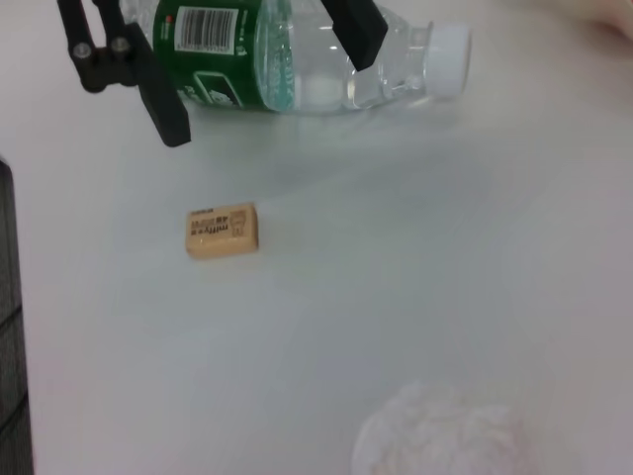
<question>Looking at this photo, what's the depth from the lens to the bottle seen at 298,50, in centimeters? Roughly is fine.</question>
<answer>about 29 centimeters</answer>
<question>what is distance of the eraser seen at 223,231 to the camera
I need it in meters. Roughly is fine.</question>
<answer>about 0.28 meters</answer>
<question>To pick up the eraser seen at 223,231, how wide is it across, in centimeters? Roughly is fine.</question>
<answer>about 2 centimeters</answer>
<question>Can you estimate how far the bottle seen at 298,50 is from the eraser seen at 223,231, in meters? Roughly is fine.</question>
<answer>about 0.09 meters</answer>
